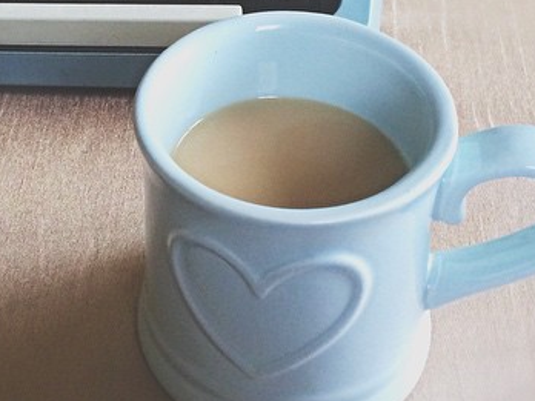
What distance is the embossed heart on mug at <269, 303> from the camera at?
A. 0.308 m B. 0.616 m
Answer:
B. 0.616 m
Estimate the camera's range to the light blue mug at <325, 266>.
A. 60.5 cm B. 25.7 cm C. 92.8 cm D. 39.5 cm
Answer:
A. 60.5 cm
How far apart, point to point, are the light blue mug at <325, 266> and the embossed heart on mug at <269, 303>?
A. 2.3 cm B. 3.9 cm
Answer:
A. 2.3 cm
